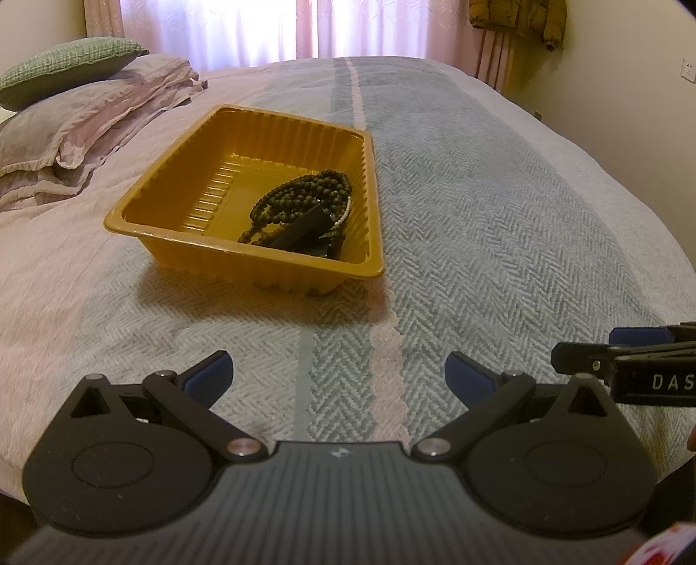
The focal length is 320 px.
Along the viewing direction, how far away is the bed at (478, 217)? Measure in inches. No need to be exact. Approx. 14 inches.
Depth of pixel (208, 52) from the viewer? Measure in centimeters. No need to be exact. Approx. 146 centimeters.
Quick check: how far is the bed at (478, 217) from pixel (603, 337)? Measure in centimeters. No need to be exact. Approx. 20 centimeters.
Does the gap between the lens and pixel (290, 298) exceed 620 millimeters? No.
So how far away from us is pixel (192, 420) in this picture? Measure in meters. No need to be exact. Approx. 0.07 meters.
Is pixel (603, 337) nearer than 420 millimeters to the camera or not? Yes.
